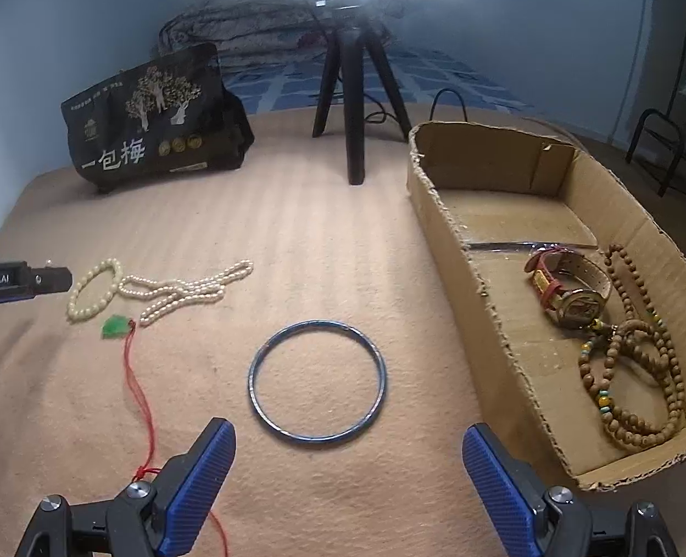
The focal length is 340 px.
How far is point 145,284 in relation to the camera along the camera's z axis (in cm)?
22.4

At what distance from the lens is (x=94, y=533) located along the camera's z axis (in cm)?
4.7

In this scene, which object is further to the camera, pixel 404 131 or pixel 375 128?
pixel 375 128

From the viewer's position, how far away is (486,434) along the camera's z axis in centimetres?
9.5

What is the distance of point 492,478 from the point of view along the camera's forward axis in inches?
3.10

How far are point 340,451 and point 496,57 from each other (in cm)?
176.7

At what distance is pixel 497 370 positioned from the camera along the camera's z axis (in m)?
0.116

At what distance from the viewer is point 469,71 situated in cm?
86.5

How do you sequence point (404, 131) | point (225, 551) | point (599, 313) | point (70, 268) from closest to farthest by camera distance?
1. point (225, 551)
2. point (599, 313)
3. point (70, 268)
4. point (404, 131)

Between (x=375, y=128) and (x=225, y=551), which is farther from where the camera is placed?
(x=375, y=128)

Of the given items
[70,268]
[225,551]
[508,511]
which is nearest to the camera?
[508,511]

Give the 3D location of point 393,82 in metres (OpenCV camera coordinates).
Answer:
(0.052, -0.212, 0.314)

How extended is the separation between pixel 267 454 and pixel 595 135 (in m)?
2.213

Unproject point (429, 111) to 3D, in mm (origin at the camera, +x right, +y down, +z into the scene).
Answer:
(126, -256, 454)

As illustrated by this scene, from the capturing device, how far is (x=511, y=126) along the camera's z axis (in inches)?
17.42

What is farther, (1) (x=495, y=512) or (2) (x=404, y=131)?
(2) (x=404, y=131)

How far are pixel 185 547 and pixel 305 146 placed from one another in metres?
0.383

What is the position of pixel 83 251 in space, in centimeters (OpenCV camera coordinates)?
(-26.1, -3.9, 26.8)

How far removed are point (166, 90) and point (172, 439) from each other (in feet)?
1.083

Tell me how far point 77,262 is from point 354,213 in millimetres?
269

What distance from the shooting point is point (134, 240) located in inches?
10.48

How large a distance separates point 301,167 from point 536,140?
8.93 inches

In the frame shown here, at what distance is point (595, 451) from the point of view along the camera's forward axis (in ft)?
0.392
